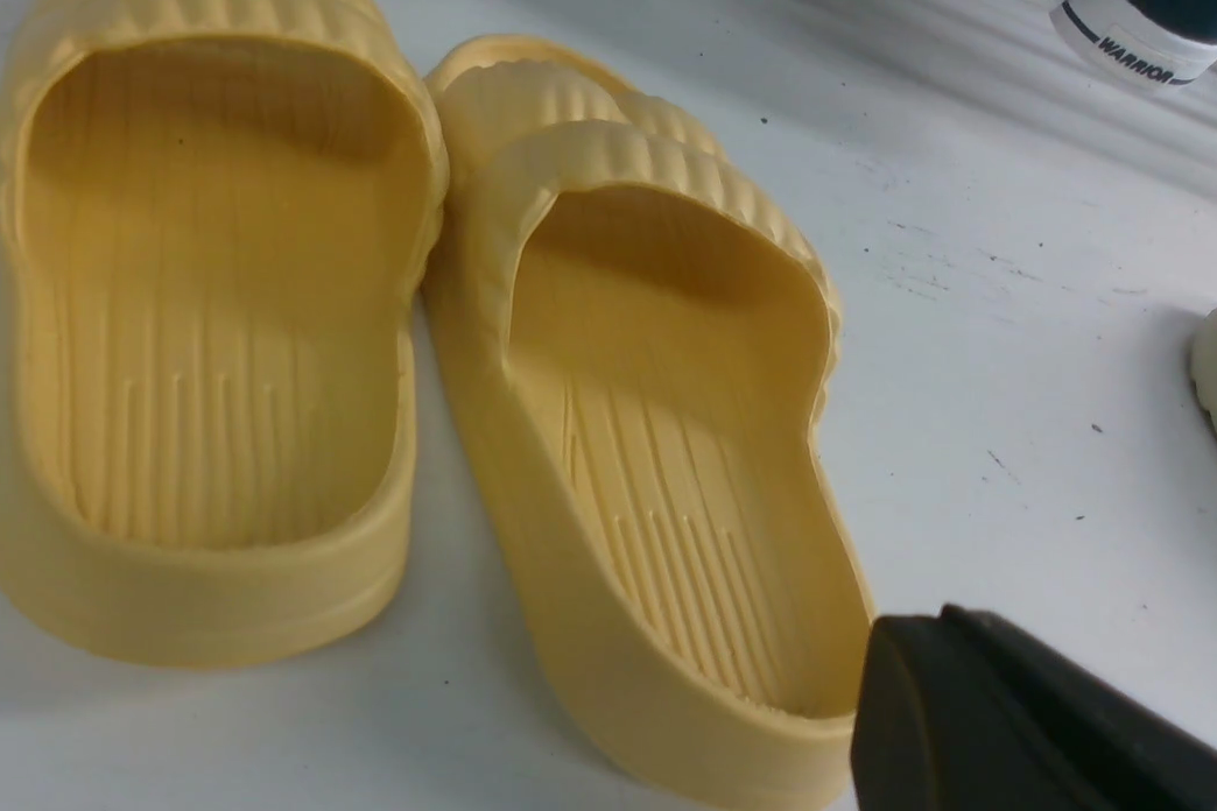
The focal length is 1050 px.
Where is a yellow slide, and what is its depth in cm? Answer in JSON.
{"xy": [662, 467], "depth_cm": 25.8}
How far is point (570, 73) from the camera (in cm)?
28.3
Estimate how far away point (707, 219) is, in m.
0.273
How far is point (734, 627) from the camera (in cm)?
23.1
